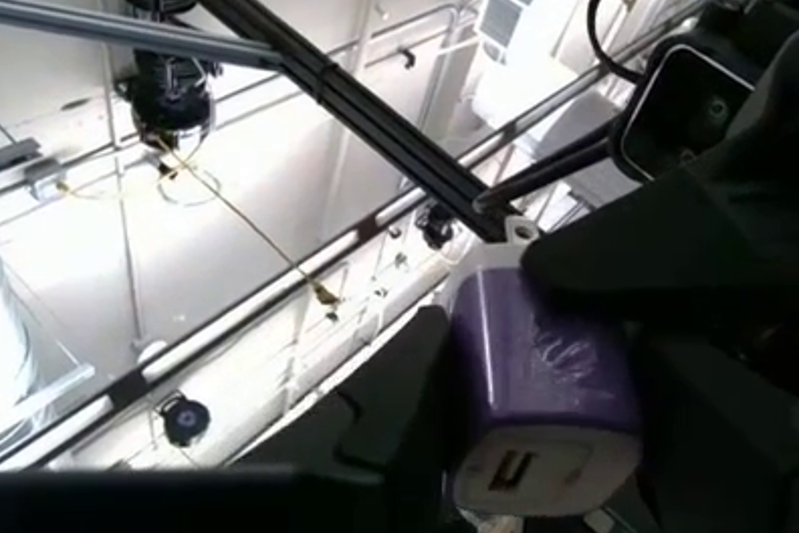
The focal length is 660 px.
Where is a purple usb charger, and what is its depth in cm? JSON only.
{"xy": [537, 390], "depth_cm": 8.8}
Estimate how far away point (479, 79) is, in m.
3.808
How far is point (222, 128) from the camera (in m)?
2.555
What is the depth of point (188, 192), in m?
2.665
